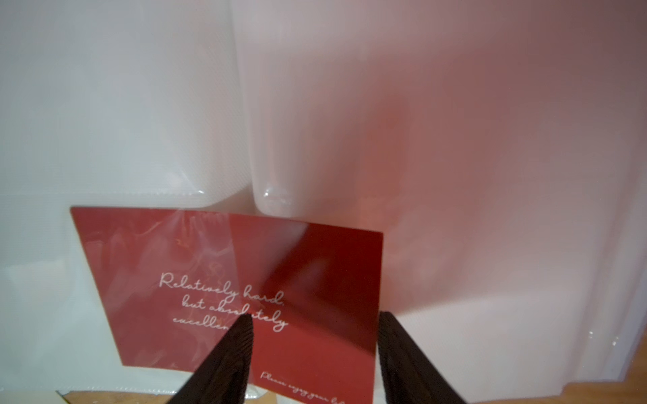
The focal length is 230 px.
Q: How far back from the lens is the spot at pixel <233, 83>? A rough figure will do.
A: Approximately 88 mm.
Q: If I'm looking through this camera, how far away is the spot at pixel <414, 219>? A rough figure will do.
A: Approximately 114 mm.
Q: depth from camera for the spot at pixel <255, 63>
A rough figure will do.
A: Approximately 86 mm.
Q: Less than 200 mm between the lens and the spot at pixel <409, 192>? Reply YES or NO.
A: YES.
Q: Tell me the distance from the viewpoint to the spot at pixel <423, 254>. A rough figure will do.
A: Approximately 120 mm.
Q: I want to know how far the spot at pixel <135, 226> is from the camera. A rough figure will do.
A: Approximately 105 mm.
